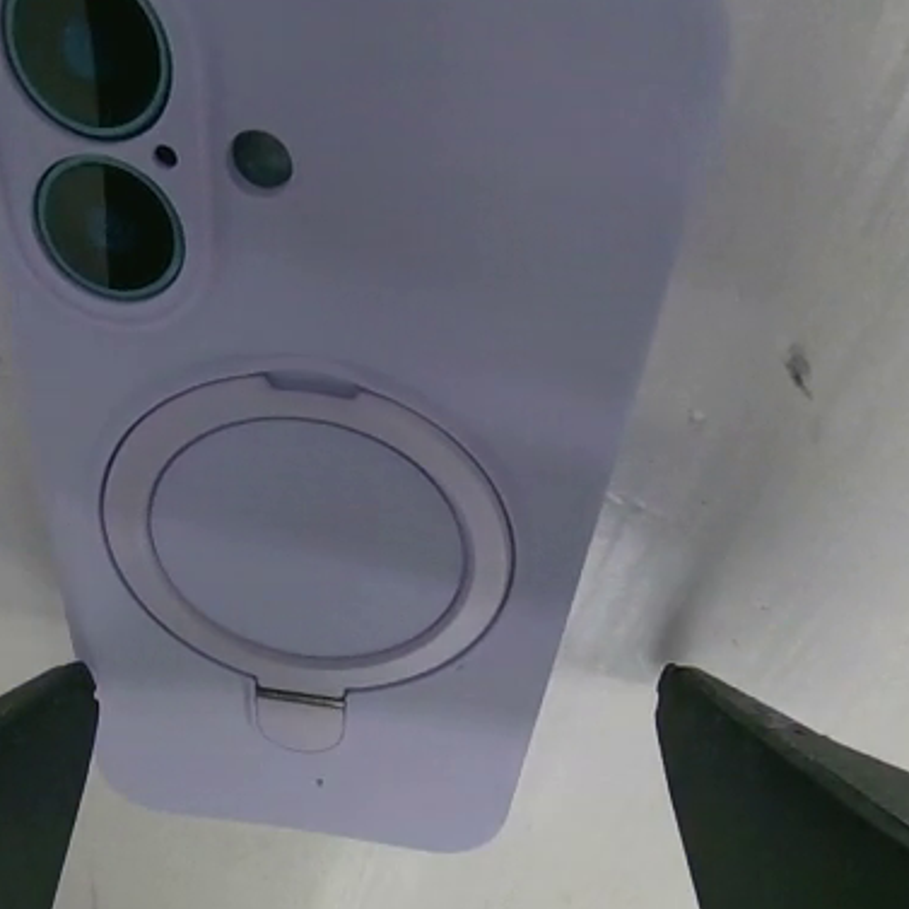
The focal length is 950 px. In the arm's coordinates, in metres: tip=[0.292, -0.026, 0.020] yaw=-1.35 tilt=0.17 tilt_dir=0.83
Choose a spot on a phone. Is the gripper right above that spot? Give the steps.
Phone: at (338, 242)
Going straight down, the gripper lands at: (373, 685)
Error right in the image ≈ -0.003 m
Error up in the image ≈ 0.073 m
Image right, in the arm's axes = (cos(yaw), sin(yaw)) = (cos(-1.35), sin(-1.35)) = (0.219, -0.976)
Image up, in the arm's axes = (-sin(yaw), cos(yaw)) = (0.976, 0.219)
Move = error right × image right + error up × image up = -0.003 × (0.219, -0.976) + 0.073 × (0.976, 0.219) = (0.071, 0.019) m
Goal = tip + move = (0.292, -0.026) + (0.071, 0.019) = (0.363, -0.007) m
Distance to move = √(0.071² + 0.019²) = 0.073 m
Lined up (within 0.02 m)? 0.073 ≥ 0.02, so no
